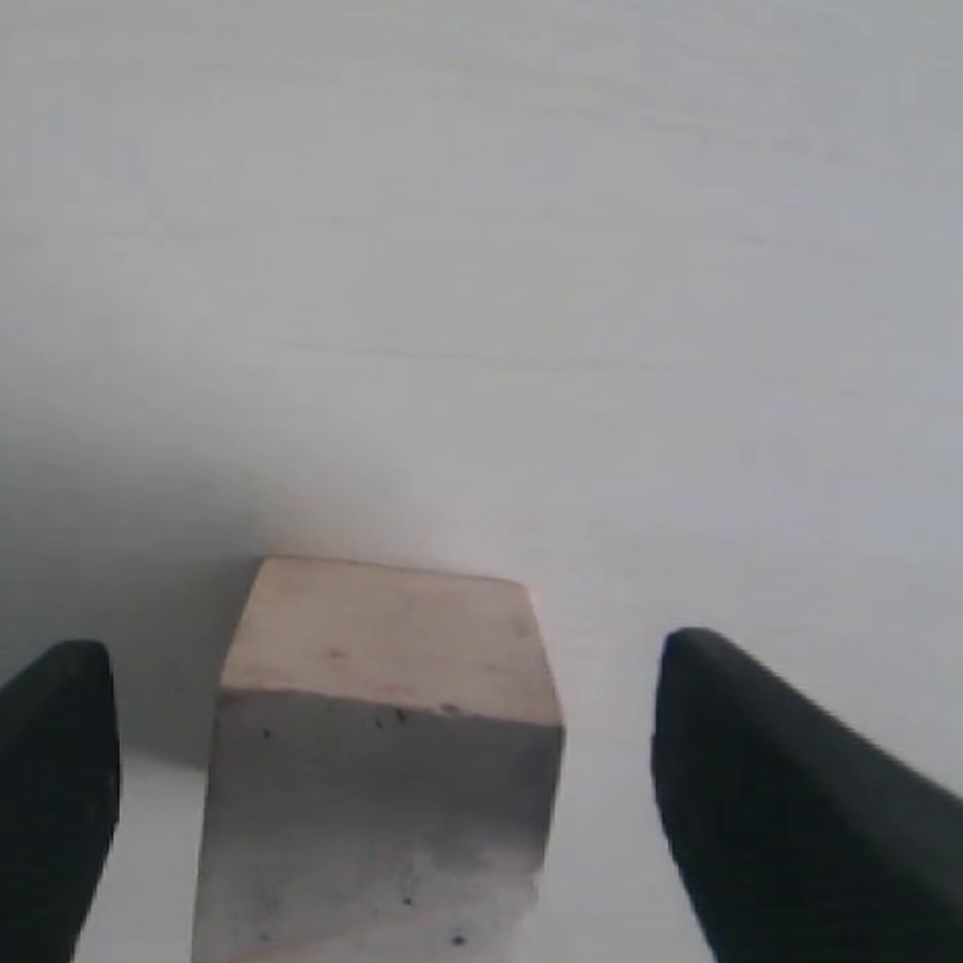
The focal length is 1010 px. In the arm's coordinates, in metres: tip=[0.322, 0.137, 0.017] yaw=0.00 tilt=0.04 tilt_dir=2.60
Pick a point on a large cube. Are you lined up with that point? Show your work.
Large cube: at (384, 772)
Where the gripper would land: (387, 715)
Gap right in the image ≈ 0.000 m
Gap up in the image ≈ -0.003 m
Image right, in the arm's axes = (cos(yaw), sin(yaw)) = (cos(0.00), sin(0.00)) = (1.000, 0.000)
Image up, in the arm's axes = (-sin(yaw), cos(yaw)) = (0.000, 1.000)
Move = gap right × image right + gap up × image up = 0.000 × (1.000, 0.000) + (-0.003) × (0.000, 1.000) = (0.000, -0.003) m
New position = tip + move = (0.322, 0.137) + (0.000, -0.003) = (0.322, 0.134) m
Distance to move = √(0.000² + (-0.003)²) = 0.003 m
Lined up (within 0.02 m)? 0.003 < 0.02, so yes
